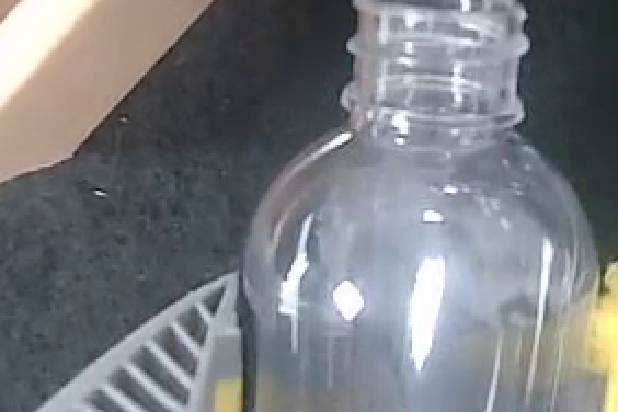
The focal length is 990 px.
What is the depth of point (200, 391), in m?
0.107
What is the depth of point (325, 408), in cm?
11.5
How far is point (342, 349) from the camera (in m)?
0.113
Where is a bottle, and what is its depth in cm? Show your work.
Pixel: (419, 266)
Endpoints: (249, 343), (582, 350)
Size in the image = √((582 − 249)² + (350 − 343)²) = 333 px
True size ≈ 4.0 cm
Distance from the camera = focal length × true size / size in the image = 990 × 4.0 / 333 = 11.9 cm
